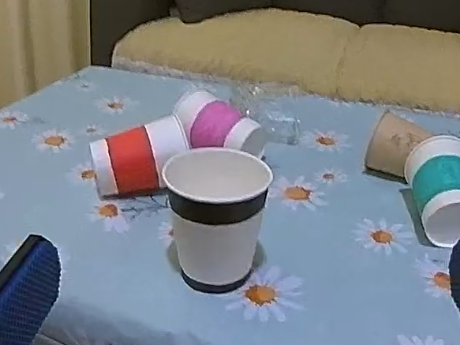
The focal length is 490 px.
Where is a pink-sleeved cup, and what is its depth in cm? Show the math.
Position in the image: (210, 122)
Edges: (176, 104), (258, 155)
Apparent size = sqrt((258 - 176)^2 + (155 - 104)^2) = 97 px
Actual size: about 10.7 cm
Depth = focal length * actual size / apparent size = 490 * 10.7 / 97 = 54.1 cm
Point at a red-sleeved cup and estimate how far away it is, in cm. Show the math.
Position in the image: (131, 158)
Edges: (95, 176), (187, 144)
Apparent size = sqrt((187 - 95)^2 + (176 - 144)^2) = 97 px
Actual size: about 9.2 cm
Depth = focal length * actual size / apparent size = 490 * 9.2 / 97 = 46.5 cm
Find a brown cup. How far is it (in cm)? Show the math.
Position in the image: (394, 136)
Edges: (382, 173), (408, 121)
Apparent size = sqrt((408 - 382)^2 + (173 - 121)^2) = 58 px
Actual size: about 6.3 cm
Depth = focal length * actual size / apparent size = 490 * 6.3 / 58 = 53.2 cm
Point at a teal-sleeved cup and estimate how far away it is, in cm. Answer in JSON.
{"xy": [443, 180], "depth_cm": 40.2}
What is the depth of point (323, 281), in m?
0.360
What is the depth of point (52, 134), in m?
0.587
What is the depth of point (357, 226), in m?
0.433
